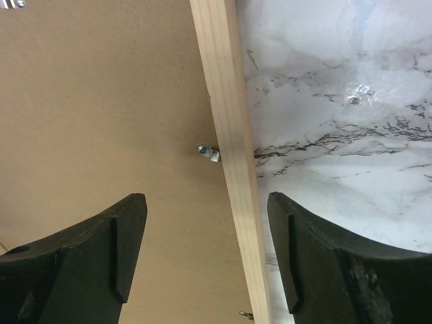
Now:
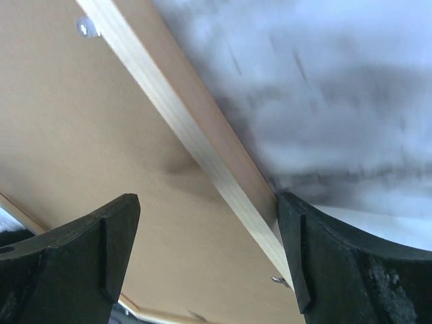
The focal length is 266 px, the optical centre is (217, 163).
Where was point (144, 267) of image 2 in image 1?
hidden
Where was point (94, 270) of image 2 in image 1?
on the gripper
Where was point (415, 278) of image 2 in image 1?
on the gripper
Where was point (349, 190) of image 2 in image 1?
[304, 157]
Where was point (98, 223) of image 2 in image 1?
on the gripper
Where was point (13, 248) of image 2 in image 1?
on the gripper
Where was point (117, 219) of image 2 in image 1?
on the gripper
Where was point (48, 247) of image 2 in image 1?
on the gripper
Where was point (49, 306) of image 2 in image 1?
on the gripper
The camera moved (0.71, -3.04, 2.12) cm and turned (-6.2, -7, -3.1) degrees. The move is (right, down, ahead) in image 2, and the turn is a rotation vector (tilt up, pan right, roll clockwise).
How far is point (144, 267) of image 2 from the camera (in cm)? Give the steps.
Same point in image 1: hidden, so can't triangulate
Estimated depth ~ 28.5 cm
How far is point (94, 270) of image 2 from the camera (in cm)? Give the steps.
Same point in image 1: it moves with the camera, so can't triangulate
Estimated depth ~ 9.4 cm
